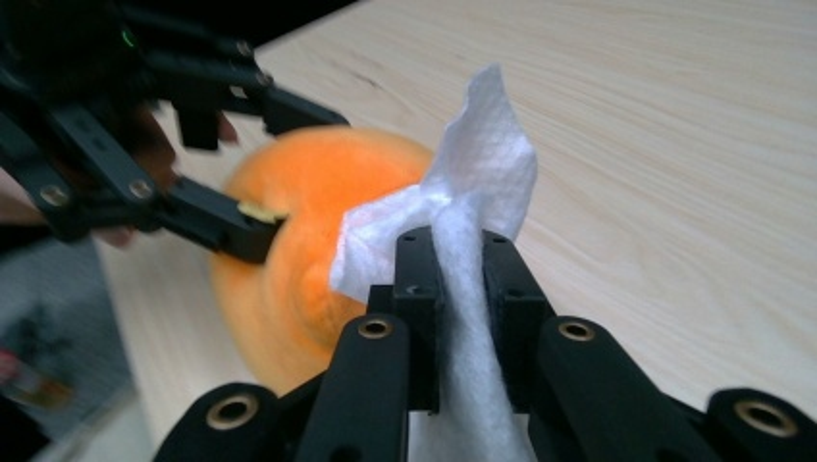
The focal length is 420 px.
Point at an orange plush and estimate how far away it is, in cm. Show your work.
Location: (328, 168)
Edges: (246, 358), (348, 127)
Apparent size = √((348 - 246)² + (358 - 127)²) = 253 px
True size ≈ 8.8 cm
Distance from the camera = focal length × true size / apparent size = 420 × 8.8 / 253 = 14.6 cm
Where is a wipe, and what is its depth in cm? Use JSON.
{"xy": [469, 197], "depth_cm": 11.5}
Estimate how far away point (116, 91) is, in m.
0.161
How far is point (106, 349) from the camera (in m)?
1.117
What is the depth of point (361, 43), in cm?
45.7
